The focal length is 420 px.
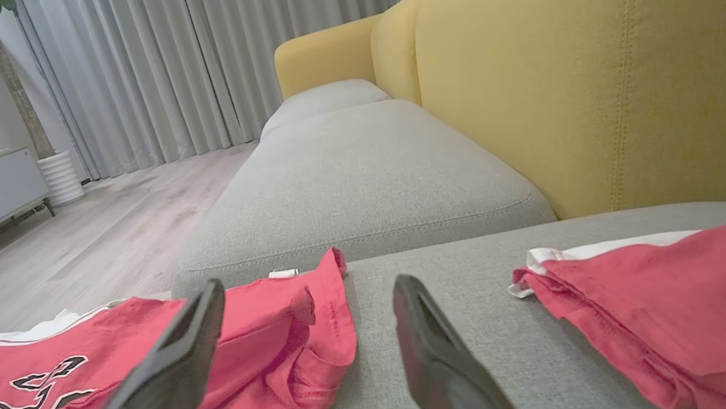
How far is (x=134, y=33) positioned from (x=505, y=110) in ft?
11.349

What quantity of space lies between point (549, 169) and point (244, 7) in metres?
3.273

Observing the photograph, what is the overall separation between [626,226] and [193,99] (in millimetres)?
3595

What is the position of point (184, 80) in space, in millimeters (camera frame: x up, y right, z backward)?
(1026, -1464, -3421)

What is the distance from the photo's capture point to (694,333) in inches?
7.26

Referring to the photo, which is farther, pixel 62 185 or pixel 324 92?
pixel 62 185

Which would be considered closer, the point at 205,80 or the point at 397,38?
the point at 397,38

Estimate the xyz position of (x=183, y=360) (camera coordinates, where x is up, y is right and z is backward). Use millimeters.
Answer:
(-31, -36, -77)

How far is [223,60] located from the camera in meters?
3.411

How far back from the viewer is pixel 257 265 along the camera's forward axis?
557mm

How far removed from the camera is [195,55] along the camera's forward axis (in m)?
3.377

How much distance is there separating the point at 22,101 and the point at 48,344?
3287 mm

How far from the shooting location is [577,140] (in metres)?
0.569

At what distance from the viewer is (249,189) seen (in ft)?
2.573

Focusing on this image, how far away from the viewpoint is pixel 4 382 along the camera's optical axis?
0.285 metres

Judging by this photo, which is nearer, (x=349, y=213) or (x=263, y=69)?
(x=349, y=213)

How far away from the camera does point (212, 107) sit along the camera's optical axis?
3502 mm
